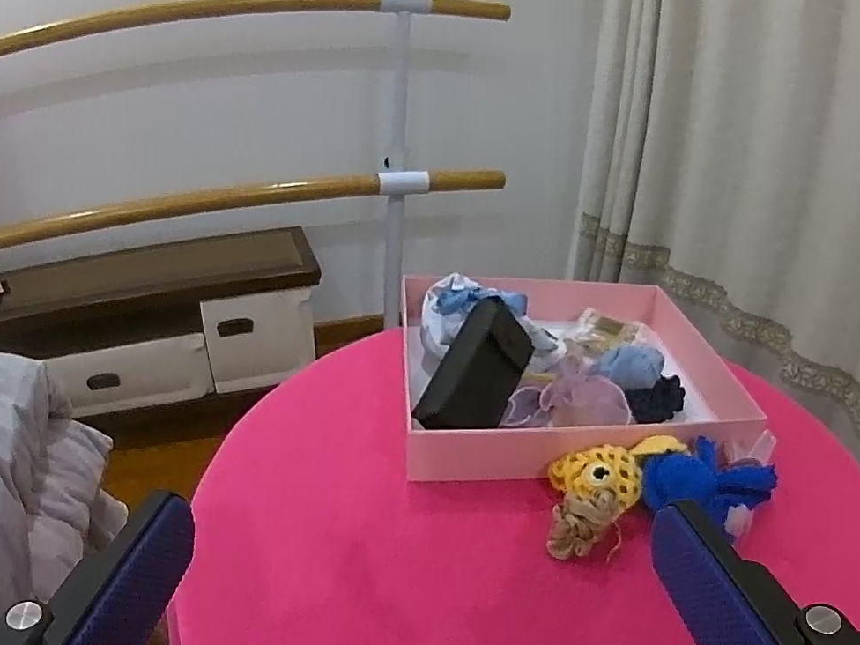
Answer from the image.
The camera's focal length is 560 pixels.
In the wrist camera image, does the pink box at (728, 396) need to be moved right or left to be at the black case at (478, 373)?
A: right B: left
B
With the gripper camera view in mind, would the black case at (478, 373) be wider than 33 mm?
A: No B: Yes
B
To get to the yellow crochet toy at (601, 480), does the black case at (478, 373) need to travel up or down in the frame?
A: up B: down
B
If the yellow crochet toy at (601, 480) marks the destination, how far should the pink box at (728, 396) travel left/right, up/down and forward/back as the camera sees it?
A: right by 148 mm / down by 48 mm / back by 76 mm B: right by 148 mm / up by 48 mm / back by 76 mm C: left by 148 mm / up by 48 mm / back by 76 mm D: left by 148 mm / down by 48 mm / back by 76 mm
D
